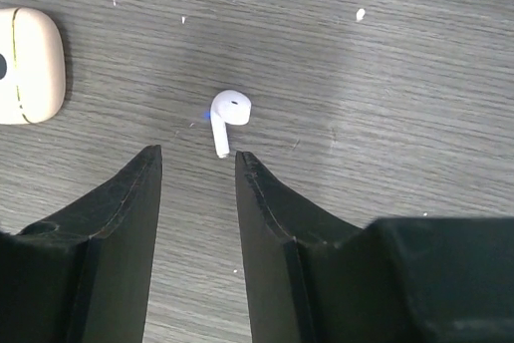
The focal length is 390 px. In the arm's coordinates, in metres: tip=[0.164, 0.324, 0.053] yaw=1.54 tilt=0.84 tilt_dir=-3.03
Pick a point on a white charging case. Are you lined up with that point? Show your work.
White charging case: at (13, 46)
Going straight down, the gripper lands at: (210, 150)
Offset right in the picture ≈ -0.083 m
Offset up in the picture ≈ 0.046 m
Picture right, in the arm's axes = (cos(yaw), sin(yaw)) = (cos(1.54), sin(1.54)) = (0.031, 1.000)
Picture up, in the arm's axes = (-sin(yaw), cos(yaw)) = (-1.000, 0.031)
Move = offset right × picture right + offset up × picture up = -0.083 × (0.031, 1.000) + 0.046 × (-1.000, 0.031) = (-0.049, -0.082) m
Goal = tip + move = (0.164, 0.324) + (-0.049, -0.082) = (0.115, 0.242) m
Length of the move = √((-0.049)² + (-0.082)²) = 0.096 m
Lined up (within 0.02 m)? 0.096 ≥ 0.02, so no
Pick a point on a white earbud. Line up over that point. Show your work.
White earbud: at (229, 106)
Going straight down, the gripper lands at: (210, 150)
Offset right in the picture ≈ 0.009 m
Offset up in the picture ≈ 0.021 m
Picture right, in the arm's axes = (cos(yaw), sin(yaw)) = (cos(1.54), sin(1.54)) = (0.031, 1.000)
Picture up, in the arm's axes = (-sin(yaw), cos(yaw)) = (-1.000, 0.031)
Move = offset right × picture right + offset up × picture up = 0.009 × (0.031, 1.000) + 0.021 × (-1.000, 0.031) = (-0.021, 0.010) m
Goal = tip + move = (0.164, 0.324) + (-0.021, 0.010) = (0.143, 0.334) m
Length of the move = √((-0.021)² + 0.010²) = 0.023 m
Lined up to begin with (within 0.02 m)? 0.023 ≥ 0.02, so no
